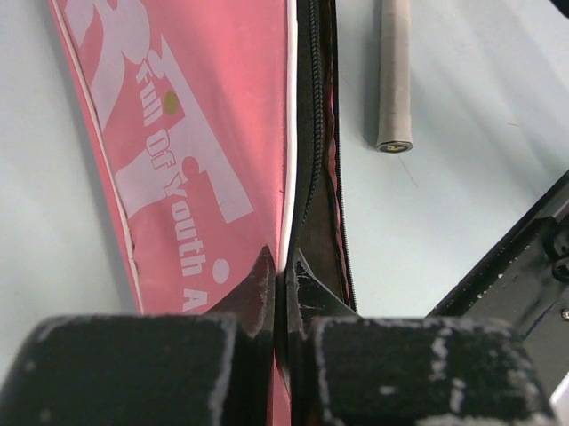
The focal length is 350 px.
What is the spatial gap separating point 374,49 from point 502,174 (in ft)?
0.60

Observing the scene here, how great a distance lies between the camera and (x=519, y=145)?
0.36m

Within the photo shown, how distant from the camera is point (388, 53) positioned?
1.031ft

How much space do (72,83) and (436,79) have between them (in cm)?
32.2

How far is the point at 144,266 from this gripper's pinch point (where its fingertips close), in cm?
9.7

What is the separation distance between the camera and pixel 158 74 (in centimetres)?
17.1

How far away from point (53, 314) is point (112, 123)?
13.1cm

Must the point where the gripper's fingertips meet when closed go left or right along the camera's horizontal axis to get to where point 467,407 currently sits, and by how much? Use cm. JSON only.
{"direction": "right", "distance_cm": 1.8}

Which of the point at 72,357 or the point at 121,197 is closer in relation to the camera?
the point at 72,357

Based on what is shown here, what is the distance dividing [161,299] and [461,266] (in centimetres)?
26.8

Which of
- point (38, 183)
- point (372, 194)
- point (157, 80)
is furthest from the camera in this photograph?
point (372, 194)

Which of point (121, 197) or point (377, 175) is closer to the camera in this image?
point (121, 197)

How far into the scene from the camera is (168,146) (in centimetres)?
17.6

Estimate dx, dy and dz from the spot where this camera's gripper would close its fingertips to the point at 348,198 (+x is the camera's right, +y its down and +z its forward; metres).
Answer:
(0.057, -0.031, 0.150)

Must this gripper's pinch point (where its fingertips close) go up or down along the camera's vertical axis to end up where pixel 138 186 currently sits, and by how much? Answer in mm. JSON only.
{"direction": "up", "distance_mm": 33}

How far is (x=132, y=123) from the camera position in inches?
7.67

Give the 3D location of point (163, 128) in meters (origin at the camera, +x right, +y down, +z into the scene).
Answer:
(-0.062, -0.043, 0.176)

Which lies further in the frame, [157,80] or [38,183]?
[38,183]

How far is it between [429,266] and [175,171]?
24.2cm

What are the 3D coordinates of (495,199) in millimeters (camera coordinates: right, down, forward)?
(212, -14, 346)

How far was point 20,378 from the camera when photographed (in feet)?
0.10

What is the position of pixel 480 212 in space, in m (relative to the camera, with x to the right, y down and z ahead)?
(0.192, -0.001, 0.338)

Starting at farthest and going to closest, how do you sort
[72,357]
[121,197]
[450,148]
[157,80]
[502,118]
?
1. [502,118]
2. [450,148]
3. [121,197]
4. [157,80]
5. [72,357]

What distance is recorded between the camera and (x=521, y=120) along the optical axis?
37.1 centimetres

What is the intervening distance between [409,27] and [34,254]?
1.174 feet

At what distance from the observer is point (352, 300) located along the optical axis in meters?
0.28

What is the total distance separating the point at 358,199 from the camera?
0.30 metres
